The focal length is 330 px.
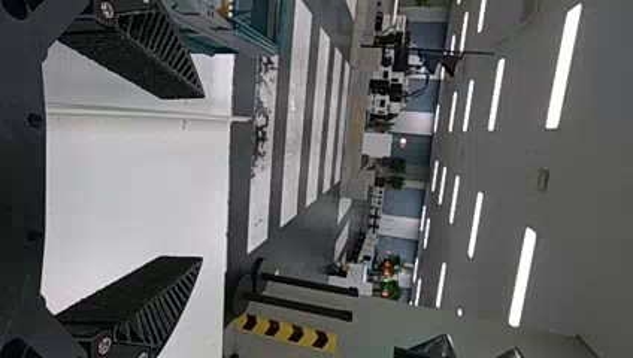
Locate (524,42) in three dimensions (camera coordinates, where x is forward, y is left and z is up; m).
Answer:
(4.673, -3.031, 1.972)

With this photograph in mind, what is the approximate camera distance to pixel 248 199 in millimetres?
2506

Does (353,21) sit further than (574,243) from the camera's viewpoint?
Yes

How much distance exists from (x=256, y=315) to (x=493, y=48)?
654.2 centimetres

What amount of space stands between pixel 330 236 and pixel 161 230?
5990 millimetres

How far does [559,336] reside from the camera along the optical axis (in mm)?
2609

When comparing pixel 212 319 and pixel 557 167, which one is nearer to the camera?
pixel 212 319

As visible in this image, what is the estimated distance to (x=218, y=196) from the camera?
1.995ft

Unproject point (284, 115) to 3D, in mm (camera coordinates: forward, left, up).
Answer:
(3032, 302, 580)

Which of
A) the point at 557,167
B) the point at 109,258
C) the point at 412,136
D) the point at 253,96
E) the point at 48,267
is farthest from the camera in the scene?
the point at 412,136

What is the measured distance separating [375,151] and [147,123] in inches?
339.66

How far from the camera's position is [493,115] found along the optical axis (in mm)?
5714

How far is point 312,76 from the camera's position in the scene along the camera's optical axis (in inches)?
148.94

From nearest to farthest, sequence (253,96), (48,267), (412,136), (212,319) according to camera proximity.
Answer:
(48,267), (212,319), (253,96), (412,136)

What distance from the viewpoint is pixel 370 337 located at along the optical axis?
8.045ft

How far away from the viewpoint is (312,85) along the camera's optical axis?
3.83m

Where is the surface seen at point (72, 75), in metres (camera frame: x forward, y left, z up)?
(0.321, 0.244, 0.102)

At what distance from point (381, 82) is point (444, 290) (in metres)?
5.60

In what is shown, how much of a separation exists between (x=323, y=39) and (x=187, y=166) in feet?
12.84

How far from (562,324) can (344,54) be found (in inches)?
182.13

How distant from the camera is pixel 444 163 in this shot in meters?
10.54

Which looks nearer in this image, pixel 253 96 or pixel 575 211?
pixel 253 96

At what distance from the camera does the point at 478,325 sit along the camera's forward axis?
2.68m
